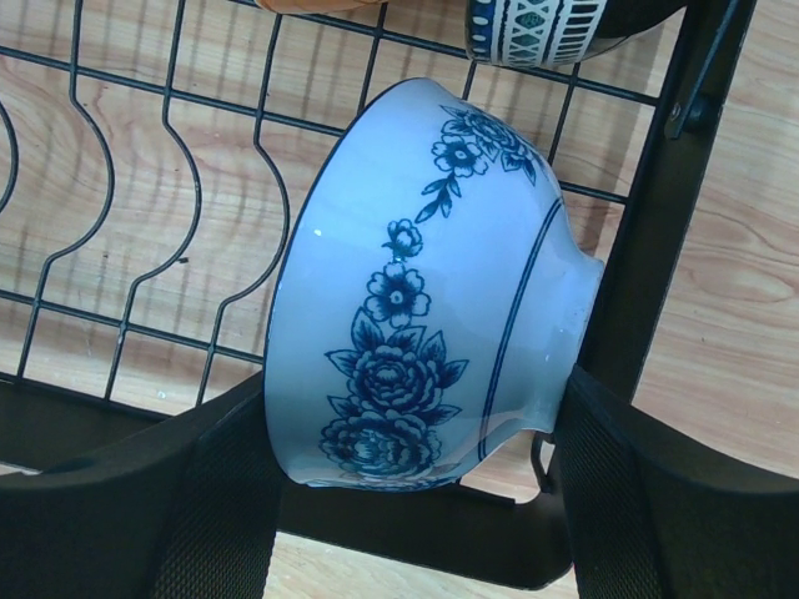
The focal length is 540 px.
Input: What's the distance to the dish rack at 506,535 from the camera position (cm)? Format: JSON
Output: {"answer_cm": 18.8}
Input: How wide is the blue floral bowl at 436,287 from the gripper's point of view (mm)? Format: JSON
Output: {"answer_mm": 64}
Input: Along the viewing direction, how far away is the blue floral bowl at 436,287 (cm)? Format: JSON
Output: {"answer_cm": 10.2}
